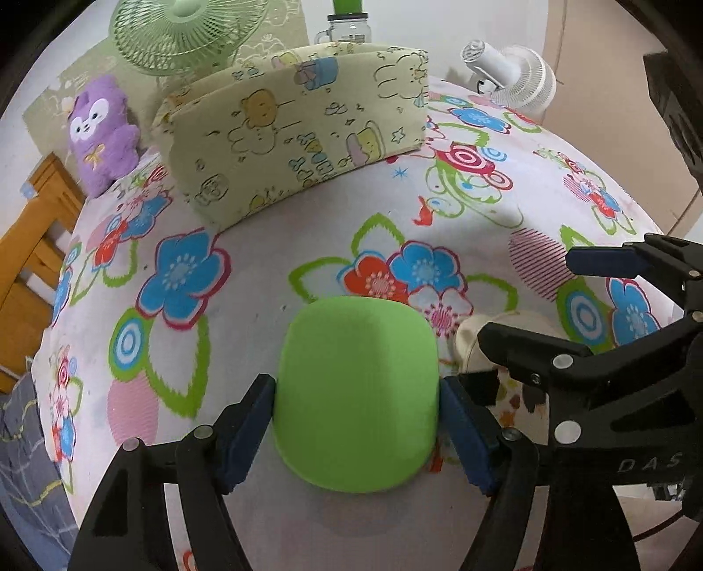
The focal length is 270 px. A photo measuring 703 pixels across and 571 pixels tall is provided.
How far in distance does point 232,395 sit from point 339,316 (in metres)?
0.07

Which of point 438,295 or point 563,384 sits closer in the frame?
point 563,384

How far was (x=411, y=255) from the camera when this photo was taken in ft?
0.52

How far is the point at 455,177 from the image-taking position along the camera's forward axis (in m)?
0.20

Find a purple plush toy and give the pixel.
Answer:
(103, 131)

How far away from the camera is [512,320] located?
0.412ft

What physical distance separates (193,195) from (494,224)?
8.12 inches

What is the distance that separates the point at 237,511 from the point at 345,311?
4.73 inches

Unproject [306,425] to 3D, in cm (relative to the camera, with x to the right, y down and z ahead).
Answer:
(-2.1, 5.1, 10.7)

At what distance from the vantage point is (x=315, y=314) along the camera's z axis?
0.440ft

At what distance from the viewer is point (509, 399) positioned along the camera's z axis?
108 mm

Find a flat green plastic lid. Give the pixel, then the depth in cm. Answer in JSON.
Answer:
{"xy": [357, 397], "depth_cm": 11.3}

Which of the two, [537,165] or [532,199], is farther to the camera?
[537,165]

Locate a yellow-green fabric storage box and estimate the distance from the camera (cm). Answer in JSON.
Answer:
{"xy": [294, 131], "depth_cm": 14.4}

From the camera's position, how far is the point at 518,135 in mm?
243

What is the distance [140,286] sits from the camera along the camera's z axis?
16.7 centimetres

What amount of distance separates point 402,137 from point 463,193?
0.07 metres

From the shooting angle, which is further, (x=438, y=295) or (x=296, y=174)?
(x=296, y=174)

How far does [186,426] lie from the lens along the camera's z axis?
118 millimetres

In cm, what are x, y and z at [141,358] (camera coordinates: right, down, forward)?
(-14.5, 3.4, 13.8)

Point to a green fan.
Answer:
(189, 31)
